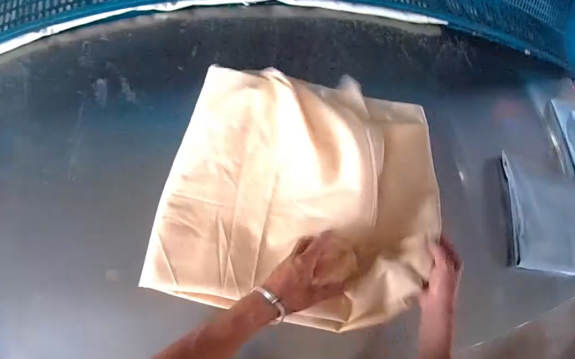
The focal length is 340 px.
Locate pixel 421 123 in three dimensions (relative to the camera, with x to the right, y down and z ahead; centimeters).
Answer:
(29.4, -12.8, 69.4)

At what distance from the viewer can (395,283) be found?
46.1cm

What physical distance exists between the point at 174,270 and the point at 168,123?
0.275m

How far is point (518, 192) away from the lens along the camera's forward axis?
2.288 ft

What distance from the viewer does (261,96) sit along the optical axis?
1.696 ft

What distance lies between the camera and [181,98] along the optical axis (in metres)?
0.623

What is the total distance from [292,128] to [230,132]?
3.81 inches

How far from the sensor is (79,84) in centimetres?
60.4

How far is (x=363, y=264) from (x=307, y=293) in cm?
15.0

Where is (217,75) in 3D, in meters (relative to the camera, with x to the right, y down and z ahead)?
(-0.118, -0.191, 0.585)

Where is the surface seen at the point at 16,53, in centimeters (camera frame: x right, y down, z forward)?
(-64.6, -36.0, 61.3)

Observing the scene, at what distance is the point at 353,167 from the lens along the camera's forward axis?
0.536 meters

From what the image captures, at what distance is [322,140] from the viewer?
0.537 m

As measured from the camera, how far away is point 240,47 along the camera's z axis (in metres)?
0.702

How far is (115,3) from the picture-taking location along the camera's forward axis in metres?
0.641
